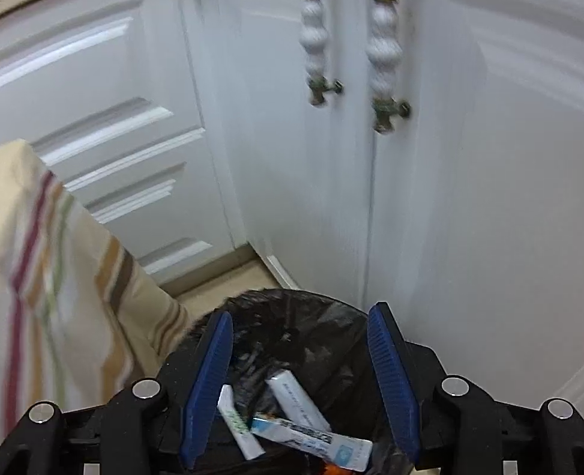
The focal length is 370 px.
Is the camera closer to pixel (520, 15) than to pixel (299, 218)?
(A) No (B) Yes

B

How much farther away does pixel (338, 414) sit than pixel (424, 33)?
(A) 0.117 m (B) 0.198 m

B

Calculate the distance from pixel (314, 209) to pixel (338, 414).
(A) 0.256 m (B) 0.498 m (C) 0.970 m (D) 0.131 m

A

